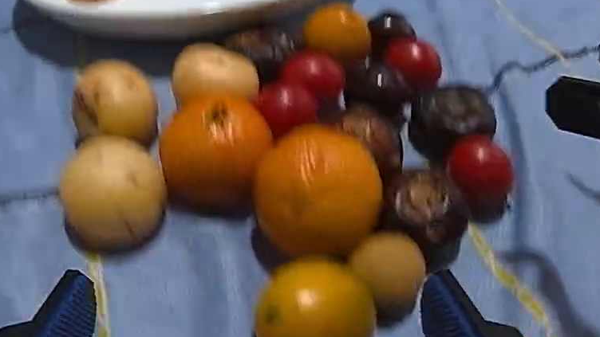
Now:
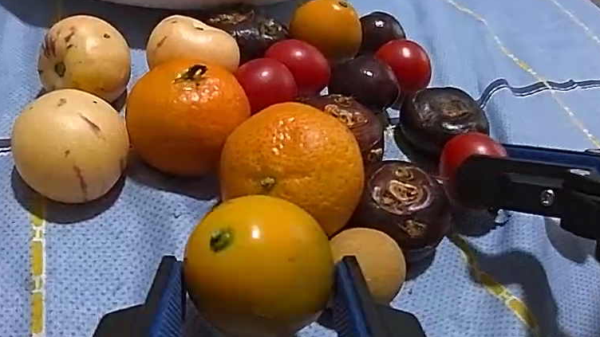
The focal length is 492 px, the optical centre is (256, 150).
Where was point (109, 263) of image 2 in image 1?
[162, 293]
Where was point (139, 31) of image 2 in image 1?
[161, 61]
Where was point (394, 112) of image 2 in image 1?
[408, 111]
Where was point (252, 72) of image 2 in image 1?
[272, 98]
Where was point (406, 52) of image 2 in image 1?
[415, 53]
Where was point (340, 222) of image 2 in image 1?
[359, 237]
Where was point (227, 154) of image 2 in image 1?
[259, 182]
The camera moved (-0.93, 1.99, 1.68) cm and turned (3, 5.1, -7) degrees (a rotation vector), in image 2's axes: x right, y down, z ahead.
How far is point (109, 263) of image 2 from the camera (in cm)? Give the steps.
In image 1: (162, 293)
Lens distortion: too large to triangulate
Depth ≈ 15.2 cm
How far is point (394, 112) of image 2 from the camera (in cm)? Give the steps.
In image 1: (408, 111)
Lens distortion: small
Without the rotation = (408, 111) rotated by (-3, -5.1, 7) degrees = (363, 153)
Shift in y = 153 - 112 = 41 px
Pixels from centre = 153 - 150 = 3 px
Depth = (focal length × move down - pixels from centre × move ahead) / shift = (492 × 1.99 - 3 × 1.68) / 41 = (979.08 - 5.04) / 41 = 974.04 / 41 = 23.8 cm
